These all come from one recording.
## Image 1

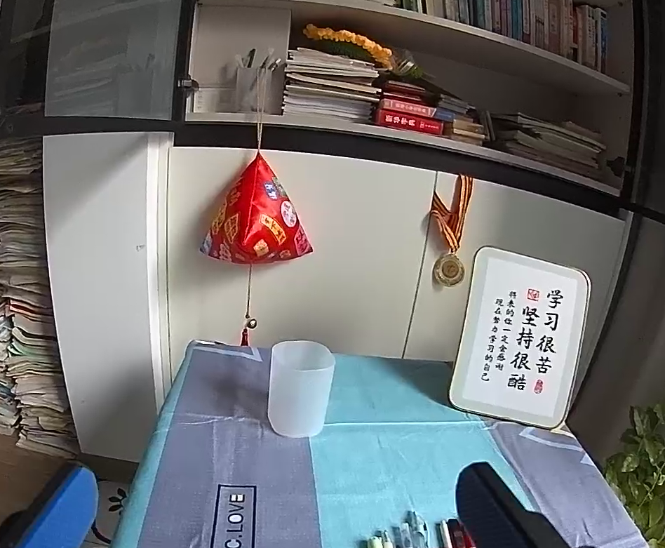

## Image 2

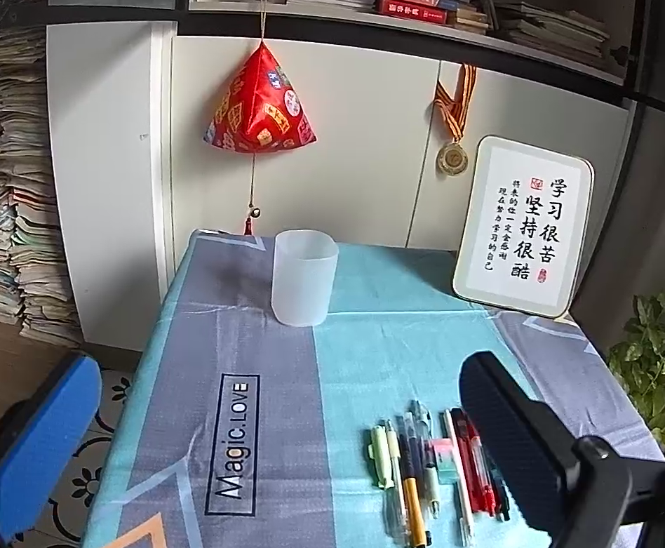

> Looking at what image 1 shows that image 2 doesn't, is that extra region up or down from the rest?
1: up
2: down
1: up
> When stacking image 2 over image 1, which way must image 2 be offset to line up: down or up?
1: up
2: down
2: down
